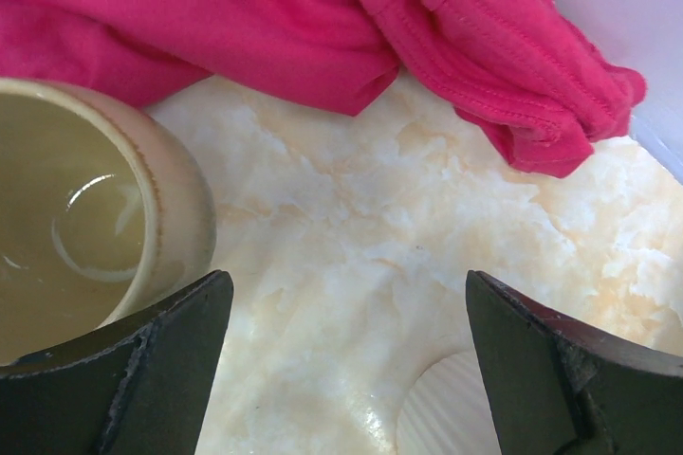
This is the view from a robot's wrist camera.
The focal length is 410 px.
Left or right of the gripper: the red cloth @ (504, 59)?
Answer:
right
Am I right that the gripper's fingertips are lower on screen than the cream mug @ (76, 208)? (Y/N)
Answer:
Y
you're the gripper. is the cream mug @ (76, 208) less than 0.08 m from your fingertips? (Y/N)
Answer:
N
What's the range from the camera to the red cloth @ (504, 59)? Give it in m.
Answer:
0.174 m
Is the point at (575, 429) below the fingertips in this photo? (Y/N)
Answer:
Y
